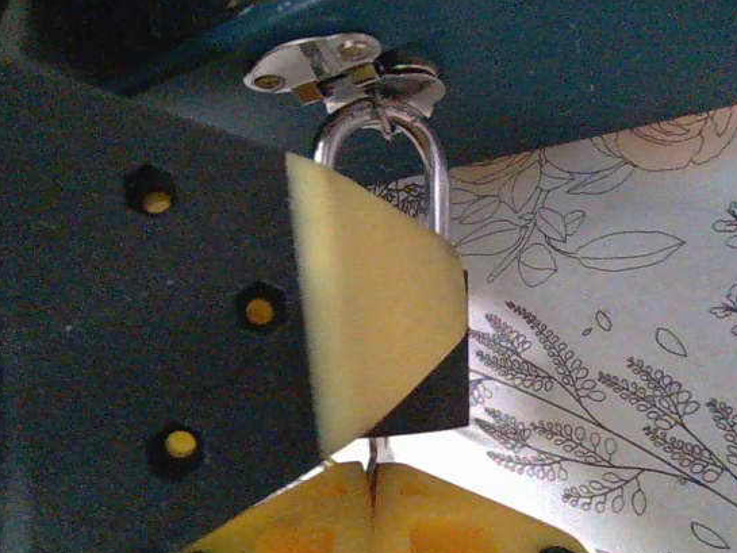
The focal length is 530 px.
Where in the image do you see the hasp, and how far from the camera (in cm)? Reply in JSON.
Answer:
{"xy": [330, 66], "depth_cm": 7.9}

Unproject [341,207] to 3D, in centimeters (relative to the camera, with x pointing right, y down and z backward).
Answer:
(-0.3, -0.8, -6.5)

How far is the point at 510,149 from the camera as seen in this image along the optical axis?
12.3 cm

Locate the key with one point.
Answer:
(373, 454)

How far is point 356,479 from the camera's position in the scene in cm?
8.2

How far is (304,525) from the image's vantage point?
70 millimetres

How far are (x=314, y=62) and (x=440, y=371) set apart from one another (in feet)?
0.172

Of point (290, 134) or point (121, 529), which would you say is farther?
point (290, 134)

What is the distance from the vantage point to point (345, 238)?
65 mm

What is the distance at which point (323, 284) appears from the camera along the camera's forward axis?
0.062m

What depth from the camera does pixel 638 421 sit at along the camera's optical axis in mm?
107

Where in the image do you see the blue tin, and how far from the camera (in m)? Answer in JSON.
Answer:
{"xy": [580, 46], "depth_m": 0.084}

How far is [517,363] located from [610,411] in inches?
0.86

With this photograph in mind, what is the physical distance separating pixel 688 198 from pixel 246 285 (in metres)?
0.093

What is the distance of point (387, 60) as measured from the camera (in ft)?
0.269

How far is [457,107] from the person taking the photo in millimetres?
101

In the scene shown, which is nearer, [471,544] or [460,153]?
[471,544]

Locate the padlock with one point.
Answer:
(442, 377)

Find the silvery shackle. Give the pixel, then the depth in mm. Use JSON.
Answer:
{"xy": [438, 188], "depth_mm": 90}

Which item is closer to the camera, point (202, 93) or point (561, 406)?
point (202, 93)

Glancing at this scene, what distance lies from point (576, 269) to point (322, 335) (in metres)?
0.076

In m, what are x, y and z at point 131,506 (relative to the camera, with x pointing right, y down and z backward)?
(-0.024, 0.023, -0.052)
